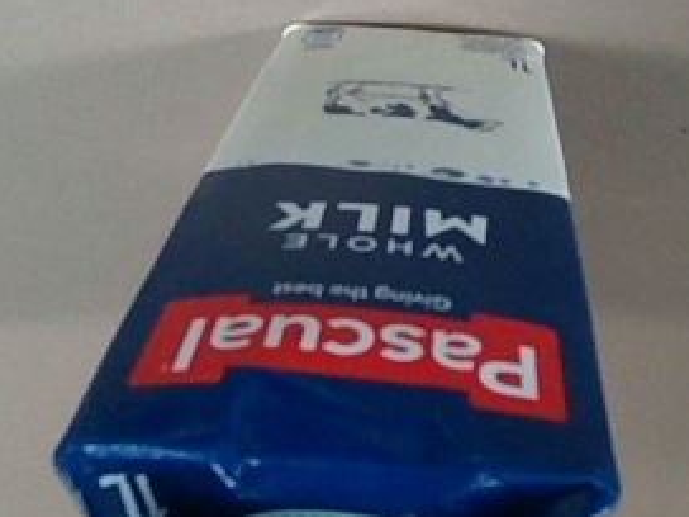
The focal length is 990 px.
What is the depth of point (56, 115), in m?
0.300
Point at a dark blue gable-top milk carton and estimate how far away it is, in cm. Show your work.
Pixel: (333, 454)
Endpoints: (72, 427), (606, 427)
Apparent span = 606 - 72 = 534 px
Actual span ≈ 6.6 cm
Depth = focal length × actual span / apparent span = 990 × 6.6 / 534 = 12.2 cm
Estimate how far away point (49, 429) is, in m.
0.354
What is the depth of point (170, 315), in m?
0.139
